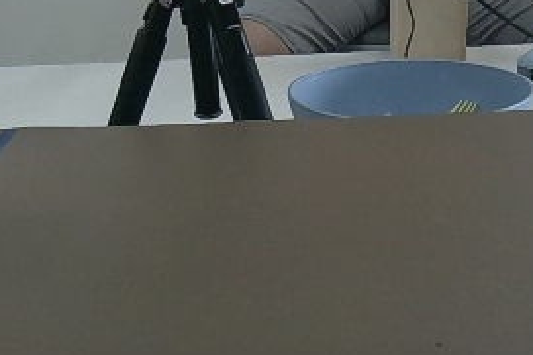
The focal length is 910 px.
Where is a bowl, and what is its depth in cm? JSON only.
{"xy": [402, 85], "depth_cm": 82.1}
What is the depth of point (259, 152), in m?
0.585
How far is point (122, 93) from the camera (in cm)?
70.4
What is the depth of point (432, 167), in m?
0.544
